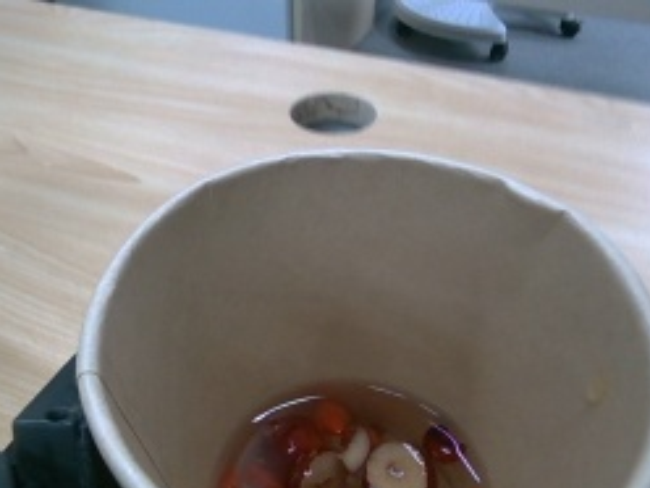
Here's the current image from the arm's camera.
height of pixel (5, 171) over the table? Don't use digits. Zero centimetres.
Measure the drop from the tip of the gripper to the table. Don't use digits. Seven centimetres.
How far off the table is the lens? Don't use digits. Sixteen centimetres.
